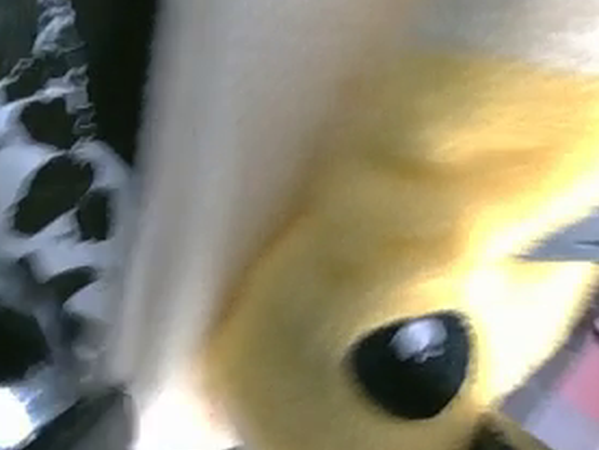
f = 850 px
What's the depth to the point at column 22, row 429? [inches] 6 in
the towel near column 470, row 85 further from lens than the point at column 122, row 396 no
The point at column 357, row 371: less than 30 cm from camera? yes
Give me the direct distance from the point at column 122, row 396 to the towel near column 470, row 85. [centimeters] 8 cm
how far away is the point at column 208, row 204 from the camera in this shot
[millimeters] 131 mm
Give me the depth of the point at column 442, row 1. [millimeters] 106 mm
